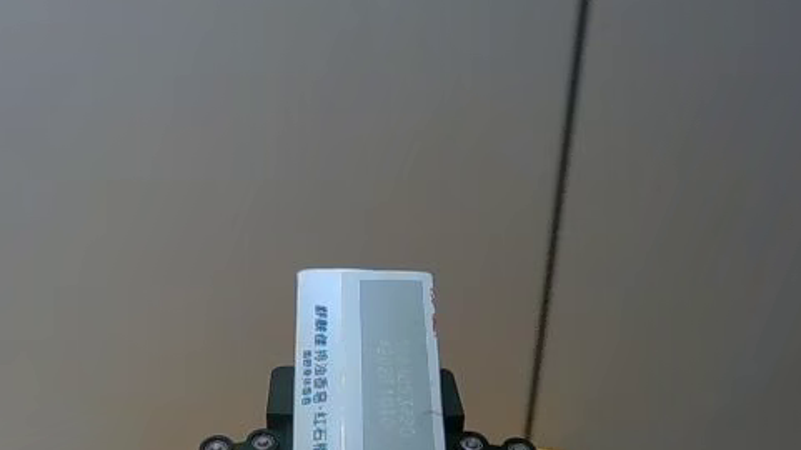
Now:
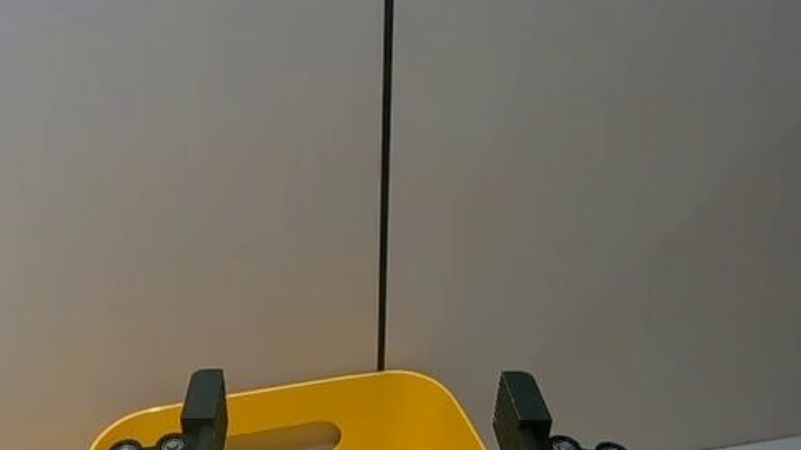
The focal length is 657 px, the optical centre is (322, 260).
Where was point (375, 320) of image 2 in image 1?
[527, 400]
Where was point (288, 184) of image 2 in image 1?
[464, 269]
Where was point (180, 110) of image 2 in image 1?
[379, 201]
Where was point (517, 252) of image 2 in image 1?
[668, 344]
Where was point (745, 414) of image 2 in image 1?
out of view
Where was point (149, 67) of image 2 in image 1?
[357, 164]
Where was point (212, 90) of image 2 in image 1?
[408, 186]
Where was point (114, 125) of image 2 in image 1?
[320, 212]
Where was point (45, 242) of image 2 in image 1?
[245, 309]
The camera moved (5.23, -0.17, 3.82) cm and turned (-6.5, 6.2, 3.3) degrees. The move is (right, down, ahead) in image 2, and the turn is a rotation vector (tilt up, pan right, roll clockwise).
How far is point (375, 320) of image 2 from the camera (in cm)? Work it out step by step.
In image 1: (527, 400)
Lens distortion: small
With the camera's turn undone = (527, 400) rotated by (6.5, -6.2, -3.3) degrees = (454, 311)
Shift in x = 454 − 375 = 79 px
Pixels from centre = 454 − 322 = 132 px
Depth = (focal length × move right − pixels from centre × move ahead) / shift = (657 × 5.23 − 132 × 3.82) / 79 = (3436.11 − 504.24) / 79 = 2931.87 / 79 = 37.1 cm
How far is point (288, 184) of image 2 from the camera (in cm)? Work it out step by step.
In image 1: (464, 269)
Lens distortion: small
With the camera's turn undone = (464, 269) rotated by (6.5, -6.2, -3.3) degrees = (390, 189)
Shift in x = 390 − 288 = 102 px
Pixels from centre = 390 − 322 = 68 px
Depth = (focal length × move right − pixels from centre × move ahead) / shift = (657 × 5.23 − 68 × 3.82) / 102 = (3436.11 − 259.76) / 102 = 3176.35 / 102 = 31.1 cm
